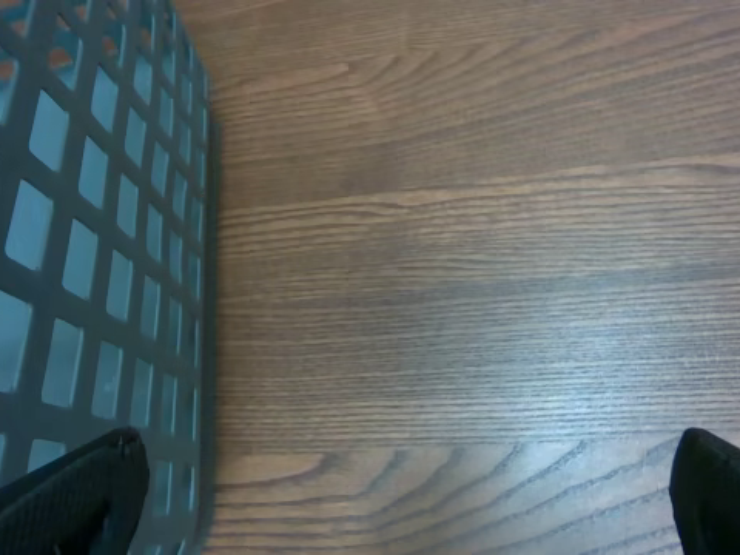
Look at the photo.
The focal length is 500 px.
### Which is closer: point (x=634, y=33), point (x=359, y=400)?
Point (x=359, y=400)

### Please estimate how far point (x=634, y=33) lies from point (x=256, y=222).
296 millimetres

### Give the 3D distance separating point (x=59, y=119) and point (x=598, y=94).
308 millimetres

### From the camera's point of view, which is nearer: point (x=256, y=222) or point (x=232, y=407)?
Point (x=232, y=407)

